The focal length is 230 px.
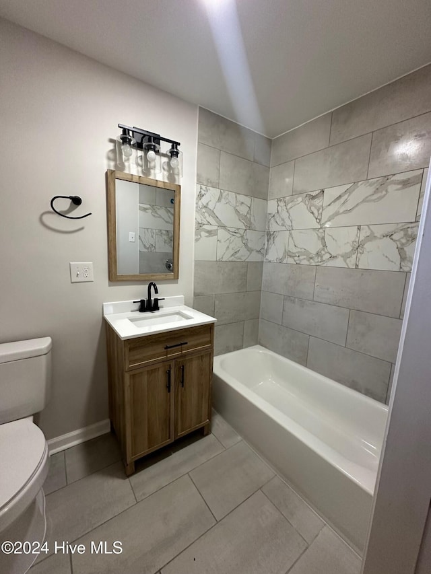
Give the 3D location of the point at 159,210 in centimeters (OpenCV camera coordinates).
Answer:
(-43, -58, 174)

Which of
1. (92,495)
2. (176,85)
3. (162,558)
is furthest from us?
(176,85)

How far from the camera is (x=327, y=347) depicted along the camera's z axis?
191 cm

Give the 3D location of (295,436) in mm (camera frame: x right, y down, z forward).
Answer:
(472, 878, 1346)

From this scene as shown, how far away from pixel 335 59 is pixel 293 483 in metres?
2.52

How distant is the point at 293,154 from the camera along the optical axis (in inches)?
81.3

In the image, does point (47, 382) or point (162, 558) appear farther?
point (47, 382)

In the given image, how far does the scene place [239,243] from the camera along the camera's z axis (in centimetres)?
221

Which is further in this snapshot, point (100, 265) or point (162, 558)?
point (100, 265)

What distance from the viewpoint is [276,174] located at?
7.36 ft

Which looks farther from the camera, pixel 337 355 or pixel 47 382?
pixel 337 355

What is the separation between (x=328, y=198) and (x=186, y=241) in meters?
1.19

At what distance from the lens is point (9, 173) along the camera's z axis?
125cm

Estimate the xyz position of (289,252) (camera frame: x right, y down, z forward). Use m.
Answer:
(0.70, -0.33, 2.17)

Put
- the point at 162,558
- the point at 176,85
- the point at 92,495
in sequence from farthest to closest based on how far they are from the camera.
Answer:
the point at 176,85 > the point at 92,495 > the point at 162,558

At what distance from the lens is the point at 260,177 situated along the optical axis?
2248mm

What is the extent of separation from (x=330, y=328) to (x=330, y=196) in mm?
1062

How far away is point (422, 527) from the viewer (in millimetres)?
419

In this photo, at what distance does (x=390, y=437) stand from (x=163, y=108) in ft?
7.03

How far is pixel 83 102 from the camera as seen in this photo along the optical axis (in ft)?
4.61

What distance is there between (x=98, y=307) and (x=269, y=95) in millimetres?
1956

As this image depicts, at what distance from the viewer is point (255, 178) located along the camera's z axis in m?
2.21

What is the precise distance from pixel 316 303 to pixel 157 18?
205cm
